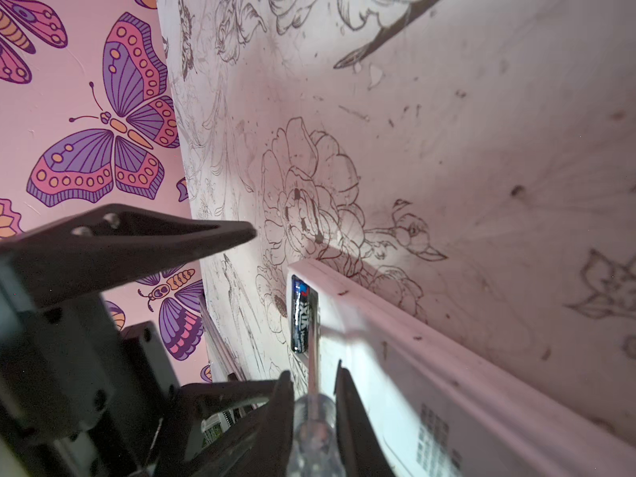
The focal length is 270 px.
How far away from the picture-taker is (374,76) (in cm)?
9.6

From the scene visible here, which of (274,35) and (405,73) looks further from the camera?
(274,35)

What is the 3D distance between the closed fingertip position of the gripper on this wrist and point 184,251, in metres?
0.07

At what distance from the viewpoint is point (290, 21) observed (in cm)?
12.9

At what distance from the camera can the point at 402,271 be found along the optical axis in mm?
104

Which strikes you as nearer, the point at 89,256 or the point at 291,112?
the point at 89,256

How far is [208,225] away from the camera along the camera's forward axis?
0.13 metres

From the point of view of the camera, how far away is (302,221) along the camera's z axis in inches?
6.21

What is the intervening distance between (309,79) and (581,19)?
0.318 ft

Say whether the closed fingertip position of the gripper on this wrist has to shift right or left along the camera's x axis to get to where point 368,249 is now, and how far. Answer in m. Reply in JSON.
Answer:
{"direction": "right", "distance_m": 0.024}

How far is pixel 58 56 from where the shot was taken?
14.41 inches

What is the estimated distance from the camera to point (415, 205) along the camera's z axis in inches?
3.68

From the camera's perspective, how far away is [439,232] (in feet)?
0.29

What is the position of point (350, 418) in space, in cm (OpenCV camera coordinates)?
(0.8, 4.3, 7.0)

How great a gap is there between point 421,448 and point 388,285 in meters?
0.05

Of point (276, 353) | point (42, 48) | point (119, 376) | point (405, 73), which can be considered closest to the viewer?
point (405, 73)

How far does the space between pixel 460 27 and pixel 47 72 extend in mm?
535

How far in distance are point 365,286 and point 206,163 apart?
0.862 ft

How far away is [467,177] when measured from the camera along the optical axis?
77 millimetres

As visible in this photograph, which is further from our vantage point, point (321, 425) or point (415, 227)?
point (415, 227)

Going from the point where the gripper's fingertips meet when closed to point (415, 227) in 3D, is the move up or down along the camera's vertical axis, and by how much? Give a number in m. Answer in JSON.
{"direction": "up", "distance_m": 0.052}

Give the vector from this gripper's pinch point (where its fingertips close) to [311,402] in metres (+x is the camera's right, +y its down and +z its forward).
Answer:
(0.001, -0.004, -0.018)

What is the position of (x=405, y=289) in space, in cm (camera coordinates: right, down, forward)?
(3.4, 1.8, 10.5)

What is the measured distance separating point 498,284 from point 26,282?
145mm

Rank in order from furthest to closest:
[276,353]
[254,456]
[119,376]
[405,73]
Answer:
1. [276,353]
2. [119,376]
3. [405,73]
4. [254,456]

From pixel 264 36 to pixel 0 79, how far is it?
44.1 centimetres

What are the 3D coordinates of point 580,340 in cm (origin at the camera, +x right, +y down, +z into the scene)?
(6.2, 2.2, 6.4)
